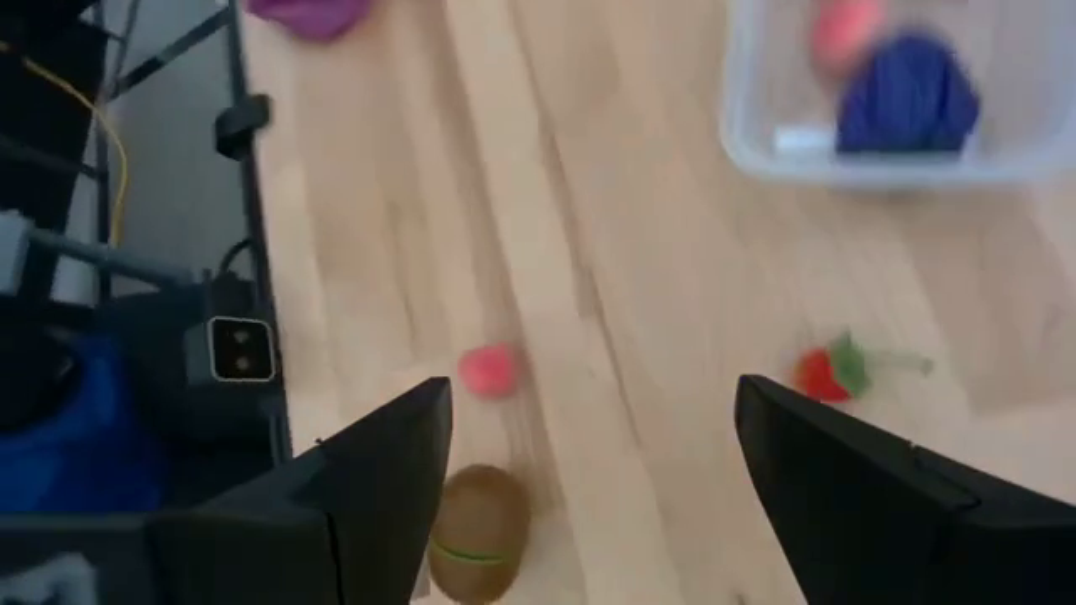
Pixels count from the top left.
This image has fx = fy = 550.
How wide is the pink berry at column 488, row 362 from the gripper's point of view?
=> It's about 3.2 cm across.
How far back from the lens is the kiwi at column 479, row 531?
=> 25.8 cm or so.
